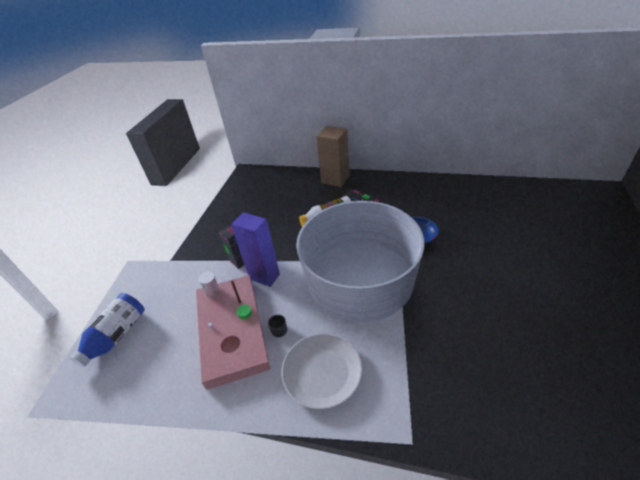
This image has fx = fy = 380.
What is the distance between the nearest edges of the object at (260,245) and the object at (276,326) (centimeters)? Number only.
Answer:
9.2
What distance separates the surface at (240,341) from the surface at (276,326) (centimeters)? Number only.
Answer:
7.2
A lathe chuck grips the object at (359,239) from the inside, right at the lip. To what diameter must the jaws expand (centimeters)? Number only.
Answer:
22.5
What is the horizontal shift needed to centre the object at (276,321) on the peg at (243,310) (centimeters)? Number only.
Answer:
6.6
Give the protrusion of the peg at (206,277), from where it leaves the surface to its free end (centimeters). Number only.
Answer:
4.4
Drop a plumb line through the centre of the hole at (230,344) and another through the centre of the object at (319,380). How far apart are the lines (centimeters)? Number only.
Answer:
16.5
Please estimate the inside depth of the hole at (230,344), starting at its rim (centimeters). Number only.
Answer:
1.5
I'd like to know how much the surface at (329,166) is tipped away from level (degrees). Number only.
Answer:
90
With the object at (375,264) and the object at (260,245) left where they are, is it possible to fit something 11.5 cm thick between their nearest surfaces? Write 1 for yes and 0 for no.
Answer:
0
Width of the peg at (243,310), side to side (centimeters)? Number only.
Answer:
2.6
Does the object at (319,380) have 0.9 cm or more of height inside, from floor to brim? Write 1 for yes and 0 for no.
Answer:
1
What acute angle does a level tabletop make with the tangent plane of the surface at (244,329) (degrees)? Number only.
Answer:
0
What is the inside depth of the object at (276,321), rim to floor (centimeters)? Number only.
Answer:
2.1
